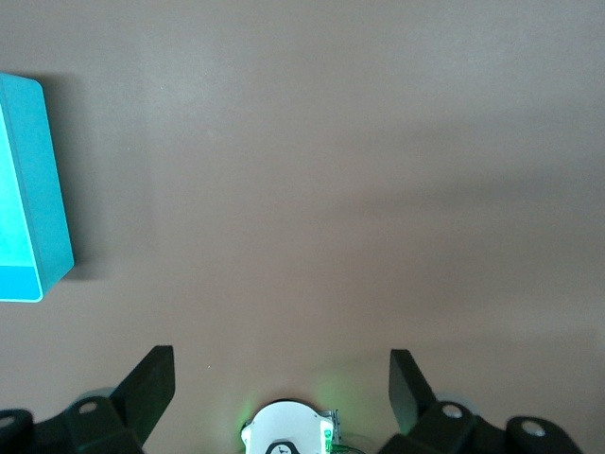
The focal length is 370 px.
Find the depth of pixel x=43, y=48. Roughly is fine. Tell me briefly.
That's 52 centimetres.
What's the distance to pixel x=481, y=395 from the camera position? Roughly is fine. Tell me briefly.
74 centimetres or so.
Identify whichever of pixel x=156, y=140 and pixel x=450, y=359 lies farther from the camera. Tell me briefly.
The more distant is pixel x=450, y=359.
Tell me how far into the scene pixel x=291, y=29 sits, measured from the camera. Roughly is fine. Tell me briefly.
Estimated at 52 centimetres.
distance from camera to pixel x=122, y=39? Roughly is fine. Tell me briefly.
Pixel x=122, y=39 sits about 52 centimetres away.
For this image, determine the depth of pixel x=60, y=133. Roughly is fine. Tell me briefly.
Looks like 56 centimetres.
